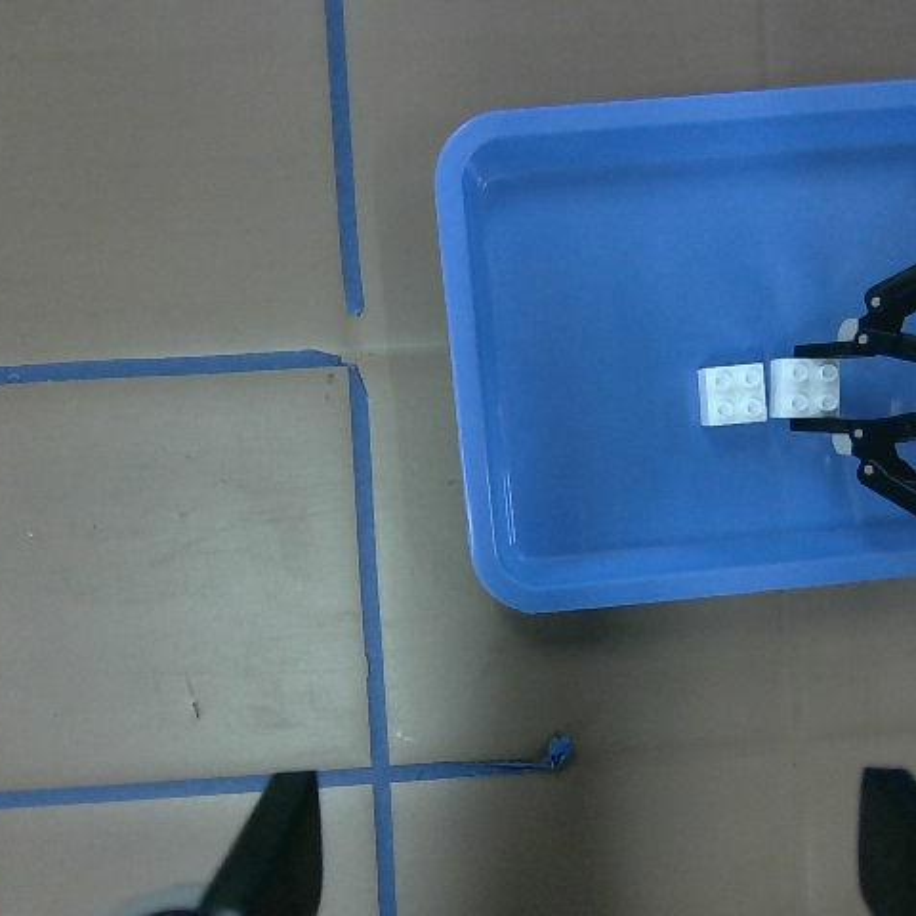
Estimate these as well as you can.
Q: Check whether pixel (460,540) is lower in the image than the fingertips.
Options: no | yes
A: no
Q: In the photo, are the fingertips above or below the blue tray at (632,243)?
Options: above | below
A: below
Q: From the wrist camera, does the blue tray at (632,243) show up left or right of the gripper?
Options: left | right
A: right
